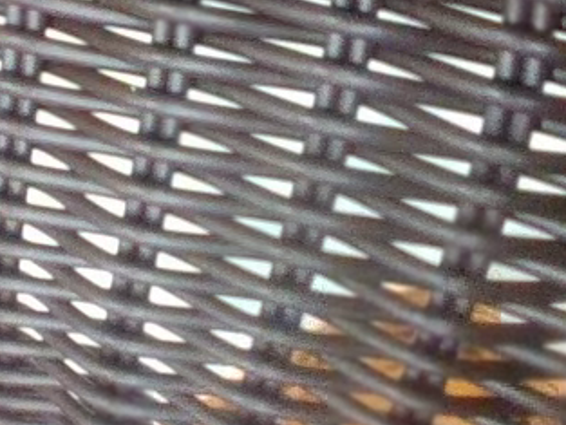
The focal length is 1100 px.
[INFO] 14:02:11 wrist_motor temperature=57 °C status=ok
- So how far away from us is the spot at pixel (364, 422) in this picture in cm? Return JSON.
- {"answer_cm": 17.9}
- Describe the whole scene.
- A dark, woven surface that looks like wicker fills the view, with thin strands crossing thicker paired uprights. Bright white shows through most of the gaps, and an orange-brown colour shows through those at the lower right.
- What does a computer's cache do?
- It keeps frequently used data close at hand so it can be accessed faster.
- From this vantage point, how far off is the dark open weave located at (178, 169) in cm? Return JSON.
- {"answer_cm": 17.5}
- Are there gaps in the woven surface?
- Yes, many gaps.
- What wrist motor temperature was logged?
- 57 °C
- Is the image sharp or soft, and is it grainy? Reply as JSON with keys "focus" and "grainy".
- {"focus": "soft", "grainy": true}
- So how far is the spot at pixel (476, 141) from the dark open weave located at (178, 169) in cm? Return JSON.
- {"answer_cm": 4.6}
- Where along the depth axis is the spot at pixel (198, 11), counting from the camera in cm? Return JSON.
- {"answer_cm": 16.7}
